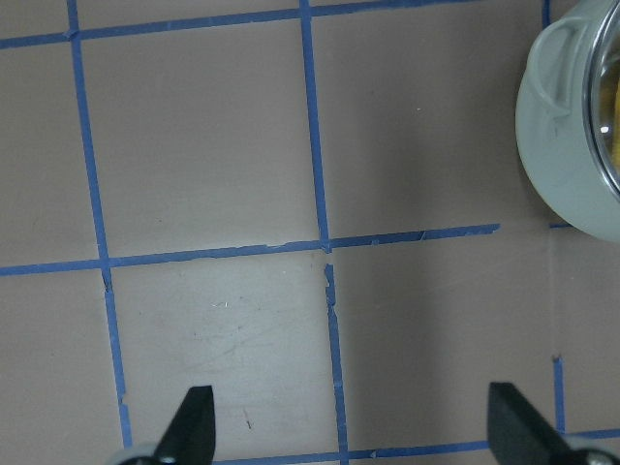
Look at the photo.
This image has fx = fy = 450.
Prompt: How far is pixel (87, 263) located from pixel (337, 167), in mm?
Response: Roughly 287 millimetres.

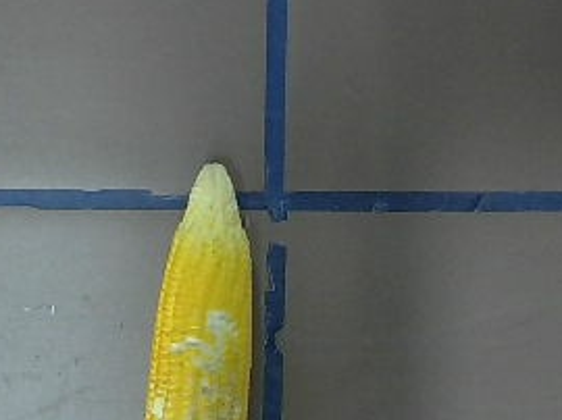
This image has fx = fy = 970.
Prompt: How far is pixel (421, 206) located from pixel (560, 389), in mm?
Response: Roughly 123 millimetres.

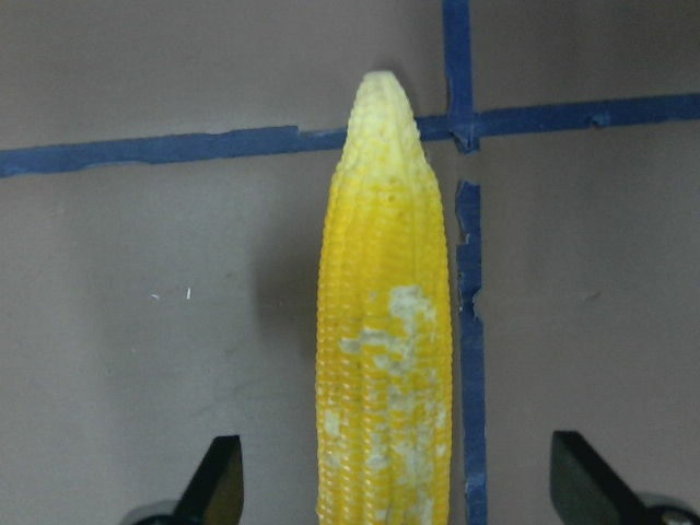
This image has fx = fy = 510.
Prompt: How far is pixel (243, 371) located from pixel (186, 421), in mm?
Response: Roughly 34 millimetres.

